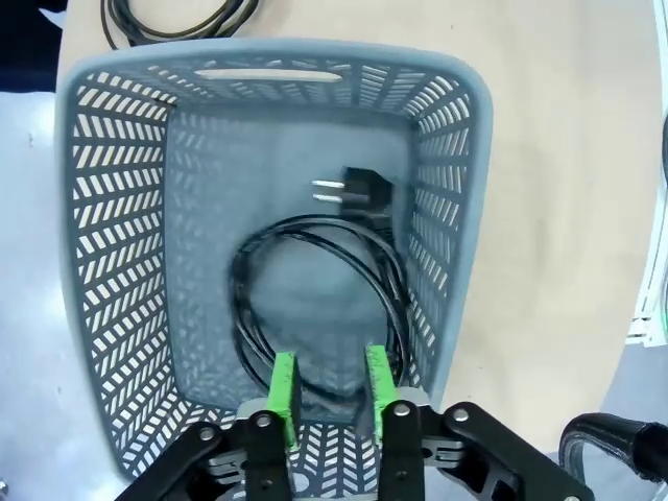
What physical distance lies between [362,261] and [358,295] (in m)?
0.031

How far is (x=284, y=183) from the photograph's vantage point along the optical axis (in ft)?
0.926

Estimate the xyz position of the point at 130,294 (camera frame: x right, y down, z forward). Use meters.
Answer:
(-0.157, 0.019, 0.251)

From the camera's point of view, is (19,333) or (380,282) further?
(19,333)

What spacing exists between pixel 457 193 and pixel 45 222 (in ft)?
5.149

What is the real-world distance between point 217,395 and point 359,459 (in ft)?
0.487

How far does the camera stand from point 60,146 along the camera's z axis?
0.155 meters

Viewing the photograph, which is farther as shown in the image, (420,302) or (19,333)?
(19,333)

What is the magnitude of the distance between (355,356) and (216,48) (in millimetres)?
262

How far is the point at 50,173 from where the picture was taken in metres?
1.097

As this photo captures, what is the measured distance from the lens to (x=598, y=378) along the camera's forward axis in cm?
34.1

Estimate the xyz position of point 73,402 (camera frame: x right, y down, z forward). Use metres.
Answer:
(-1.276, 0.631, 1.400)

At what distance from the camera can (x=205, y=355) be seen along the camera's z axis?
0.326m

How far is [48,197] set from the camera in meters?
1.123

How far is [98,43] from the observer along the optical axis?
0.795ft

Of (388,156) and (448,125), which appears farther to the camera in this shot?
(388,156)

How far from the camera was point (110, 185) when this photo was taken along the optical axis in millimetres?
209

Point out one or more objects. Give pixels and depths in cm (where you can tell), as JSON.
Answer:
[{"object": "basket", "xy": [115, 260], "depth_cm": 22.6}, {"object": "coiled cable", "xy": [313, 302]}]
